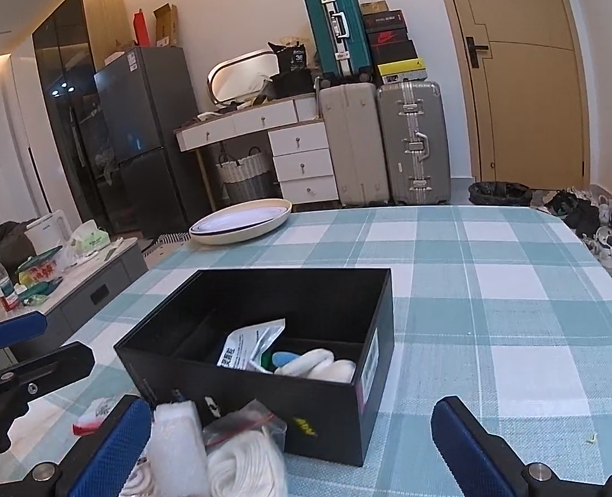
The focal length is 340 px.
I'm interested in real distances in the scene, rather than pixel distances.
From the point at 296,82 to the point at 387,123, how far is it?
0.576 metres

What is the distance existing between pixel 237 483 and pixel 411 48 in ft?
6.683

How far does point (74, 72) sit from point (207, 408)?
3.115 meters

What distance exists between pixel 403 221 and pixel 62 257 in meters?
1.176

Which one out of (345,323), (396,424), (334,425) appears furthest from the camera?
(345,323)

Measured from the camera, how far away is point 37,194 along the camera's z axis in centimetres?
266.7

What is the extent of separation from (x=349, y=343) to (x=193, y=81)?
2.684m

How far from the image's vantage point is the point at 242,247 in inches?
22.01

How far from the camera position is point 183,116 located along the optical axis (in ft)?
7.508

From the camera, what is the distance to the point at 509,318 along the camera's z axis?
0.274 meters

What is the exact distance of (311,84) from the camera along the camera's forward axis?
6.108ft

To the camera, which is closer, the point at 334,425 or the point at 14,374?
the point at 14,374

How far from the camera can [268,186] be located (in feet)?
7.231

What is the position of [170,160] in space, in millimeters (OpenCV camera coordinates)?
(-906, -627, 2167)

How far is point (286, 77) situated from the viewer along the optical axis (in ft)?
6.008

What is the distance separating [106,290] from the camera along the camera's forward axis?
3.232 ft

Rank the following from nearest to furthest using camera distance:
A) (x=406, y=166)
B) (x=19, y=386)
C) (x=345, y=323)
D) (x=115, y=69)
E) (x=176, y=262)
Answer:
1. (x=19, y=386)
2. (x=345, y=323)
3. (x=176, y=262)
4. (x=406, y=166)
5. (x=115, y=69)

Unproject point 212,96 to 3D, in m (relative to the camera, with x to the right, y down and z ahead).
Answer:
(-0.677, -1.167, 2.338)

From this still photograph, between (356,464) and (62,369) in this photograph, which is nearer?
(62,369)

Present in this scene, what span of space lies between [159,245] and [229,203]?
0.586m

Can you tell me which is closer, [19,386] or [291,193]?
[19,386]

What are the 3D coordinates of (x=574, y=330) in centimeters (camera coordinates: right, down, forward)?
(24.9, 6.2, 23.6)

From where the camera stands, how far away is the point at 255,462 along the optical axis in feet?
0.499
